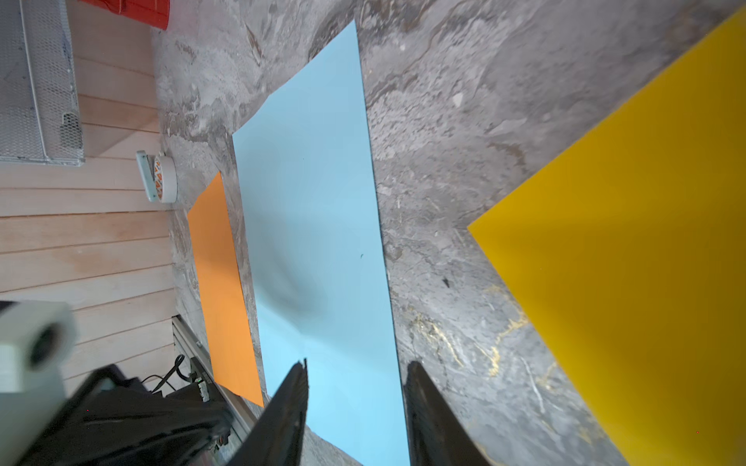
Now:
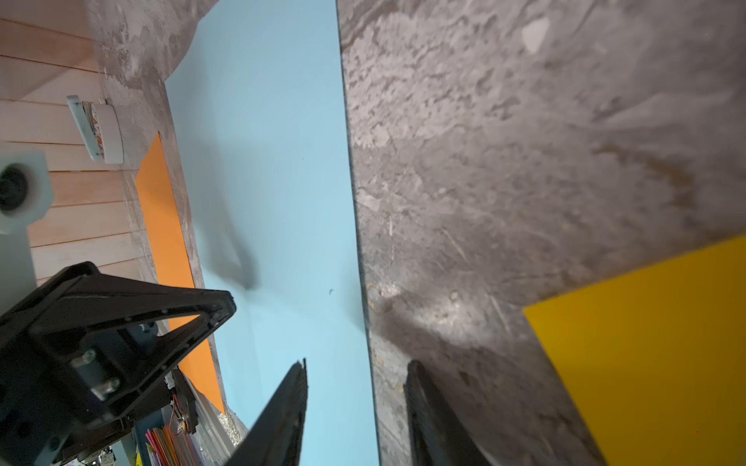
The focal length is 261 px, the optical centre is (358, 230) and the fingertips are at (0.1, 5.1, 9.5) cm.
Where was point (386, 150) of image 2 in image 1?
[394, 160]
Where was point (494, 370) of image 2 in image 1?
[460, 272]
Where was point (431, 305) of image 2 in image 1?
[424, 244]
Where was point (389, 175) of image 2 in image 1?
[396, 173]
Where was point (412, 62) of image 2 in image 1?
[405, 113]
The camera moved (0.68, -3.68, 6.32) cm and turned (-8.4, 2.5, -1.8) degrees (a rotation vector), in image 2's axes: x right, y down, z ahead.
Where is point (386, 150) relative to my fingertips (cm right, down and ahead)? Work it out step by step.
Match in image 1: (394, 160)
Lens distortion: small, but non-square pixels can throw off triangulation
Estimated depth ~ 8.8 cm
Right of the camera ~ 0.9 cm
Down from the camera ~ -2.5 cm
From the fingertips = (right, down, depth) - fingertips = (0.9, -2.5, 8.8) - (0.1, 5.1, 9.5) = (0.8, -7.6, -0.7) cm
If I closed now, would that point be between the fingertips? no
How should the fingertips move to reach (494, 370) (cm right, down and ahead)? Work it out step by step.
Match in image 1: (460, 272)
Lens distortion: small
Without the rotation = (460, 272) rotated by (8.4, -2.5, 1.8) degrees = (445, 236)
Parallax in y = 236 - 370 = -134 px
Pixels from centre = 236 - 230 = 6 px
Depth = (focal length * move down - pixels from centre * move ahead) / parallax = (261 * (-3.68) - 6 * 6.32) / (-134) = (-960.48 - 37.92) / (-134) = -998.4 / (-134) = 7.5 cm
Right of the camera ~ 3.9 cm
Down from the camera ~ 3.8 cm
From the fingertips = (right, down, depth) - fingertips = (3.9, 3.8, 7.5) - (0.1, 5.1, 9.5) = (3.8, -1.3, -2.0) cm
If I closed now, would that point be between the fingertips? no
